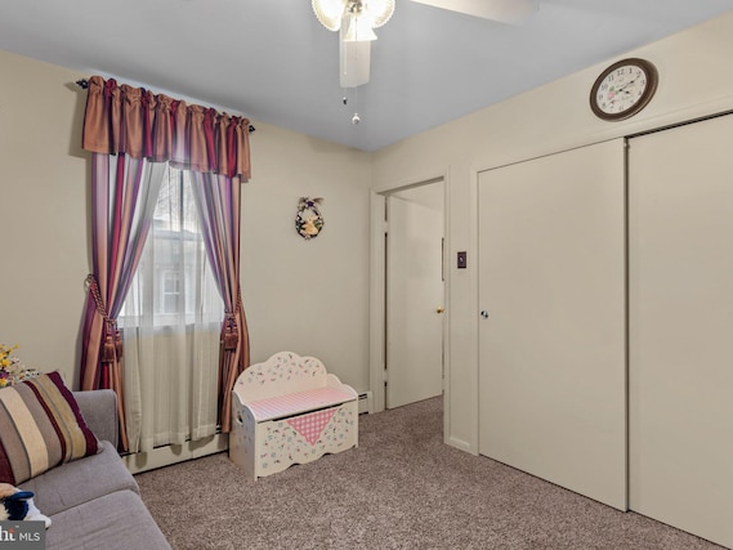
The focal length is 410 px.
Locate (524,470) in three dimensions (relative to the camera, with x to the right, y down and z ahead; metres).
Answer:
(1.00, 1.24, 2.56)

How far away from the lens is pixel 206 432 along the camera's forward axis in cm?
272

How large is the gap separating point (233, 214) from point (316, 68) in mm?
1124

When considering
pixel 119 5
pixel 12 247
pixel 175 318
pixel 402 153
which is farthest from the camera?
pixel 402 153

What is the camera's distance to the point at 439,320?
4.23 m

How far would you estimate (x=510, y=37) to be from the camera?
2.00m

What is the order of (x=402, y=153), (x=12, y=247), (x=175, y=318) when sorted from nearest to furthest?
(x=12, y=247) → (x=175, y=318) → (x=402, y=153)

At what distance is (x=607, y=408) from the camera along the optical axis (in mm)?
2193

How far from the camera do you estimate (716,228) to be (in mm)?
1869

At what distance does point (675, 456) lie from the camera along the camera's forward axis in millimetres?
1981

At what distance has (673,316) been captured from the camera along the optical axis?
6.54ft

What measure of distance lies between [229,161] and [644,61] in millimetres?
2503

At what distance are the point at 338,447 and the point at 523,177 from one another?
219 centimetres

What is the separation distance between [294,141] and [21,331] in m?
2.16

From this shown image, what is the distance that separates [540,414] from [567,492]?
435 millimetres

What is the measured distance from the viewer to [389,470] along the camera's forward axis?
256 centimetres

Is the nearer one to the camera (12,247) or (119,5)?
(119,5)

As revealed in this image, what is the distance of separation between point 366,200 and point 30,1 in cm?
250

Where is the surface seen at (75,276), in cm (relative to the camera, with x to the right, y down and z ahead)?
(-167, 1, 234)

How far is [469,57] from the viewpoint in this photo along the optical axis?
2.18 m

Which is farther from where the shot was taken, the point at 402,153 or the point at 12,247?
the point at 402,153

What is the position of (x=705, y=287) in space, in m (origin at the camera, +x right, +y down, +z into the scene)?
(1.59, 0.06, 1.90)

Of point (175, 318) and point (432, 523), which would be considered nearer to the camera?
point (432, 523)
